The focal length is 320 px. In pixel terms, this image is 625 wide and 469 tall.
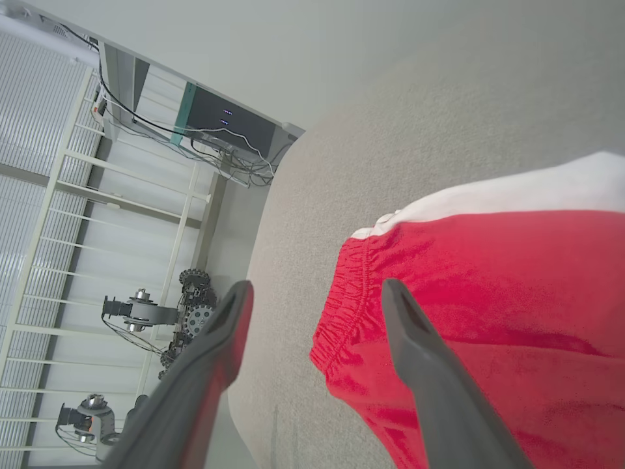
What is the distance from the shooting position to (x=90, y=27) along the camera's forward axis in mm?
684

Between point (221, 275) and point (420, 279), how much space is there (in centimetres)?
155.0

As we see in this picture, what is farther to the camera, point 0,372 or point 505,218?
point 0,372

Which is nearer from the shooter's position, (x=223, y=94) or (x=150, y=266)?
(x=223, y=94)

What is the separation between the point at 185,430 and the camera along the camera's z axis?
5.8 cm

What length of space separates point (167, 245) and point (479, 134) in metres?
1.886

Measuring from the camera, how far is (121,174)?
1.724m

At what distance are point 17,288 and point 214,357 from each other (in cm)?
203.8

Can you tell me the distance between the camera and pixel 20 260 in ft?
4.989

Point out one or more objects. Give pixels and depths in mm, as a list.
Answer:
- garment [515,292]: 130 mm

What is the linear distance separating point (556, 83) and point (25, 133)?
2.079 metres

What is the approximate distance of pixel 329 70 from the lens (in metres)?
0.684

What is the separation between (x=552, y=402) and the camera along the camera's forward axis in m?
0.111

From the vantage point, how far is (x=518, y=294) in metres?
0.129

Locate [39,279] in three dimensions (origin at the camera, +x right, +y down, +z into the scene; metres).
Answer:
(-1.361, 0.223, 1.560)

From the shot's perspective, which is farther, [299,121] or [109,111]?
[109,111]

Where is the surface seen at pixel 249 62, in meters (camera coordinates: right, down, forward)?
(-0.141, -0.383, 0.709)

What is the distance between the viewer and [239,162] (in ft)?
4.931
